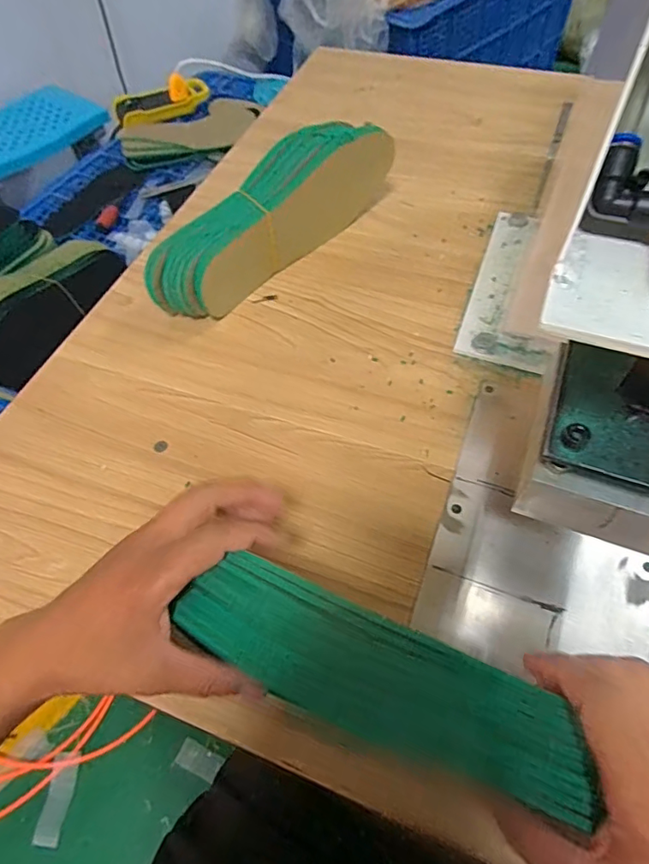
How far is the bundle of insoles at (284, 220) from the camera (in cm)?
47.7
